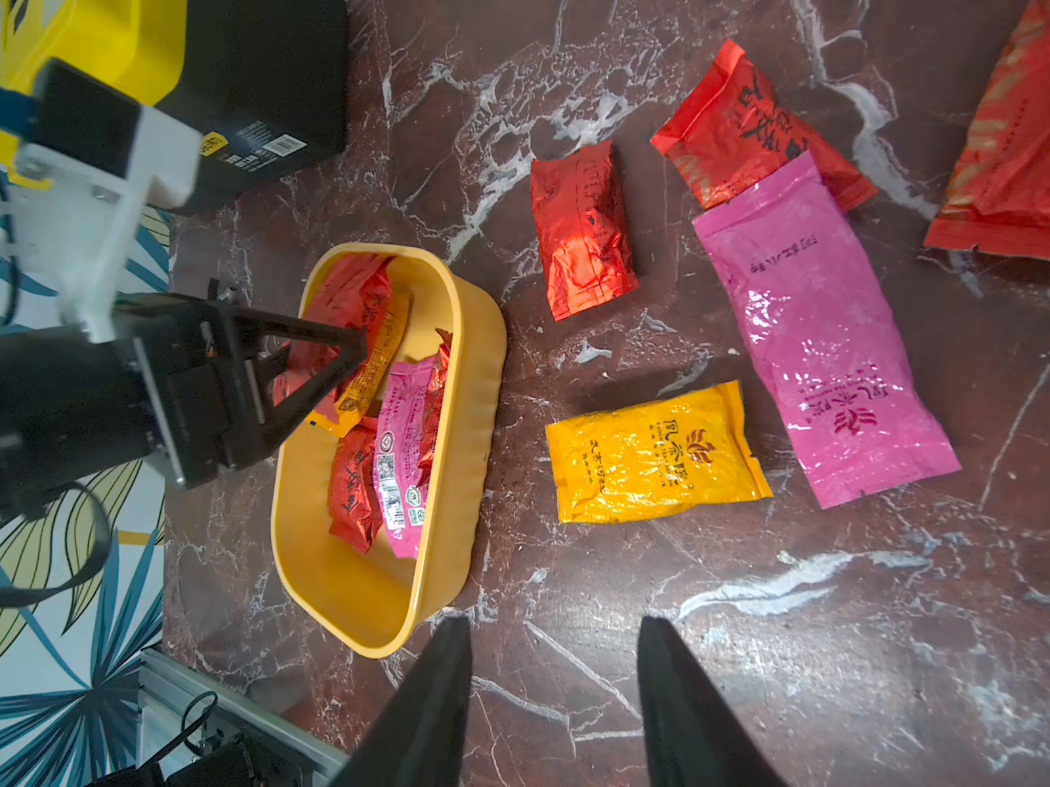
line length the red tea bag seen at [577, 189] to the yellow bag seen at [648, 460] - 0.149 metres
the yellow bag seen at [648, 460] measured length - 0.104 metres
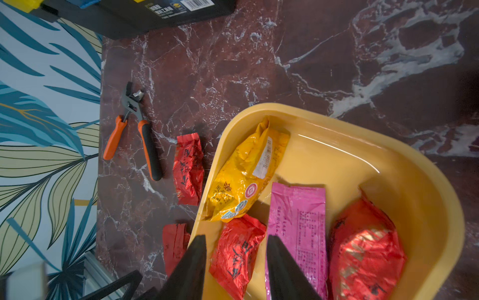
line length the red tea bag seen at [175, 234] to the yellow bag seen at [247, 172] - 0.199 metres
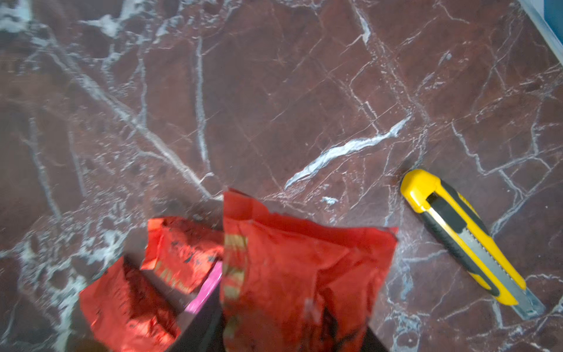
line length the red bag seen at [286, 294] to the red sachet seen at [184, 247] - 0.137 metres
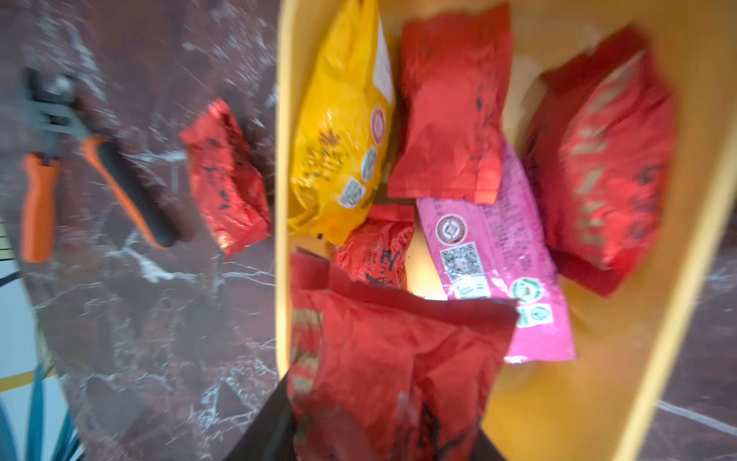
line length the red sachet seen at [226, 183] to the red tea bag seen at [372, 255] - 0.104 metres
